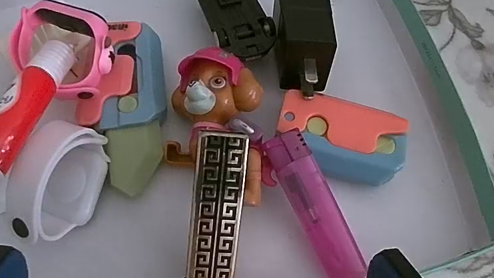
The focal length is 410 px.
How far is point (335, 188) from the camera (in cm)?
20.3
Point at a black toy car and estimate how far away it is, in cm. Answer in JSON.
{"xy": [240, 25], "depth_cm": 22.9}
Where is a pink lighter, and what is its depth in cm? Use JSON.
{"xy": [310, 196], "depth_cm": 18.2}
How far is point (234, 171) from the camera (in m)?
0.169
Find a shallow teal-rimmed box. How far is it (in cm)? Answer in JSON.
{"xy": [458, 121], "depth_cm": 19.6}
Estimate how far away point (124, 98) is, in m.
0.214
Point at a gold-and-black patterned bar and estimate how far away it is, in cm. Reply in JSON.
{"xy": [221, 151], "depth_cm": 16.9}
